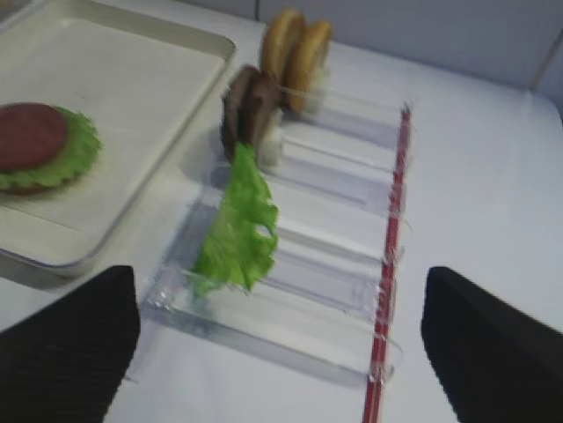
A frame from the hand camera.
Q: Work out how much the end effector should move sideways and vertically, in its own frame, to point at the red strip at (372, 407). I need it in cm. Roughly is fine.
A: 6 to the right, 17 down
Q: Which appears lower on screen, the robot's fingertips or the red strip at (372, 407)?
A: the red strip at (372, 407)
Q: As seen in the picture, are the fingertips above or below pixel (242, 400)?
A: above
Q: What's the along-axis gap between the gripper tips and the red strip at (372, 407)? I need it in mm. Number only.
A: 128
